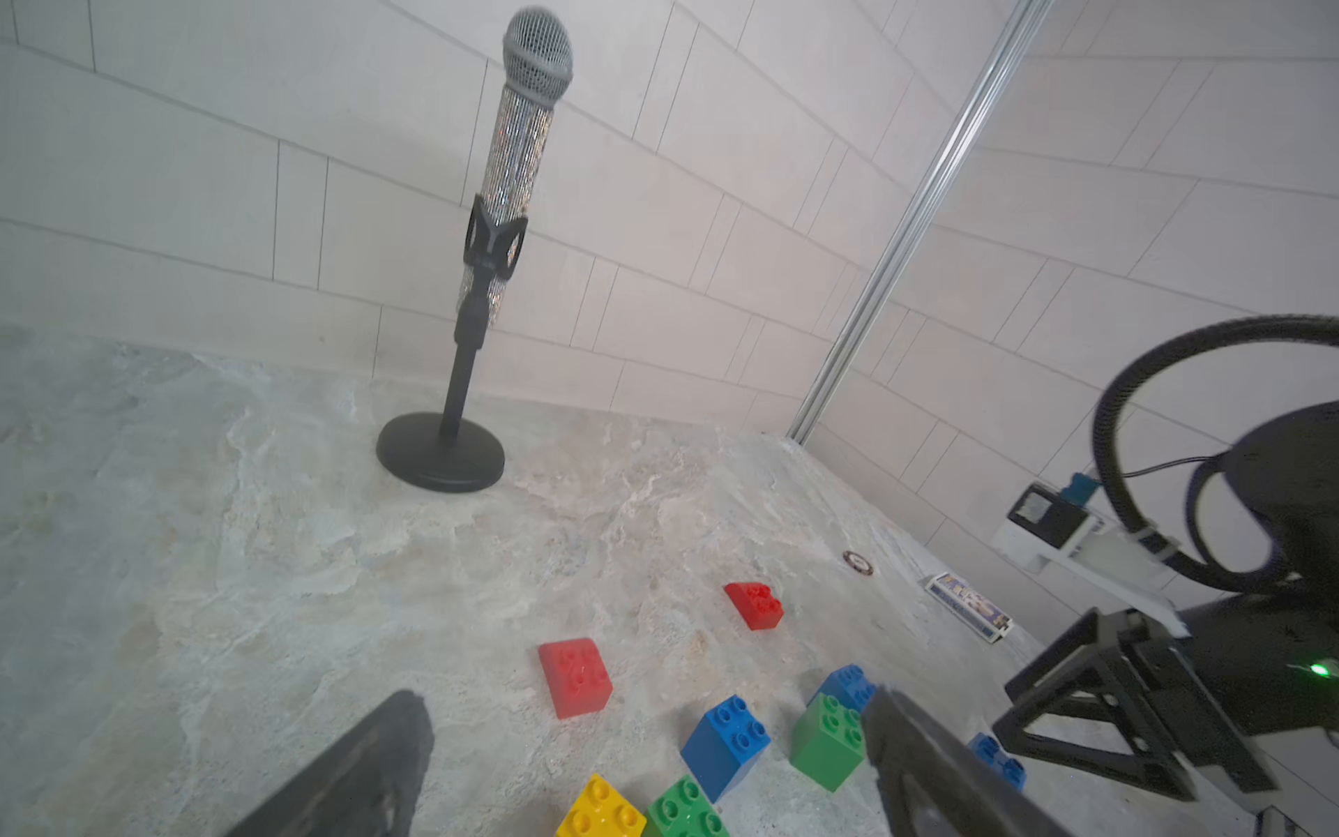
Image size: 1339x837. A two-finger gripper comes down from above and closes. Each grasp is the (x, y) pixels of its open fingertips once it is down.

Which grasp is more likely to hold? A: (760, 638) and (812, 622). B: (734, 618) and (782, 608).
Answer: B

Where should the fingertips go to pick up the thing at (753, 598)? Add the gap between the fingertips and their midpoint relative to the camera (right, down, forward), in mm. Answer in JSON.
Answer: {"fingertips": [[719, 603], [787, 607]], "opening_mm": 77, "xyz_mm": [93, 140, 423]}

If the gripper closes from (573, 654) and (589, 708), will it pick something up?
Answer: No

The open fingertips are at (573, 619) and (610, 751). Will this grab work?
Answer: Yes

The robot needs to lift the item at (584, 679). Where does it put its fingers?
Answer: [[531, 684], [610, 670]]

